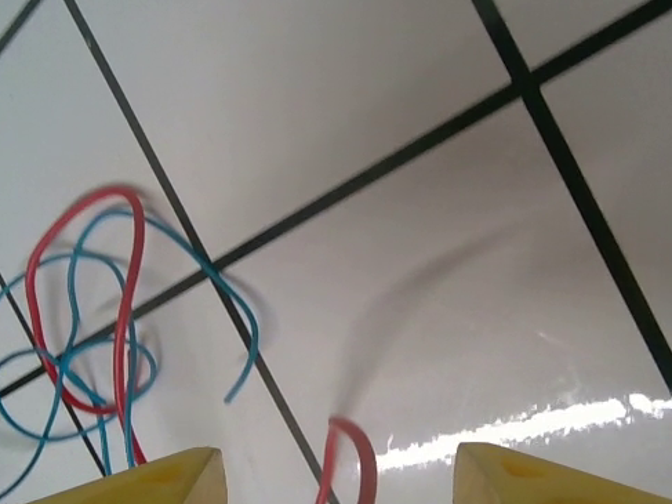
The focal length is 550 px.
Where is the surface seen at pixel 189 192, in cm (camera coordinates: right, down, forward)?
(-4.3, -1.7, 16.0)

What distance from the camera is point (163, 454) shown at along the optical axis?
0.193 metres

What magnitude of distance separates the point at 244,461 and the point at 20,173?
0.420 feet

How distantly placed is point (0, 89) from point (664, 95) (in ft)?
0.646

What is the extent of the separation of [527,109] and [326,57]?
0.049 metres

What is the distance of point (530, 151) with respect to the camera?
11.7cm

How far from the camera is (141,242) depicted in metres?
0.157

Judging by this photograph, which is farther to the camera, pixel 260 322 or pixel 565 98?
pixel 260 322

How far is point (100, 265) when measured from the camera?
184 mm

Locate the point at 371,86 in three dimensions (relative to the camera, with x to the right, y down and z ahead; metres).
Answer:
(0.008, -0.039, 0.129)

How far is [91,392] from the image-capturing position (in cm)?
19.4

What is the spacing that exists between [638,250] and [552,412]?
4.2cm

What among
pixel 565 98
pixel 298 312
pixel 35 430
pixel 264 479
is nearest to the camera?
pixel 565 98

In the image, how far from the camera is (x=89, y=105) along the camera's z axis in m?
0.170

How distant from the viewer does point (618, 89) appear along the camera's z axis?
108 millimetres

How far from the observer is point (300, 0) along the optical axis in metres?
0.132

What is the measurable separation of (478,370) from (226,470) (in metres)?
0.097

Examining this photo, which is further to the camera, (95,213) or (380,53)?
(95,213)

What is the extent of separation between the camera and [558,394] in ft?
0.414

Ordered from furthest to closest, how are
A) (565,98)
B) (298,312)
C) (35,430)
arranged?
1. (35,430)
2. (298,312)
3. (565,98)

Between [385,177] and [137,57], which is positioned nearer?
[385,177]

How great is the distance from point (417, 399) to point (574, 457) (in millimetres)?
40

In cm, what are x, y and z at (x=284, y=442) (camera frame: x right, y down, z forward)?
(-1.6, 5.9, 16.6)
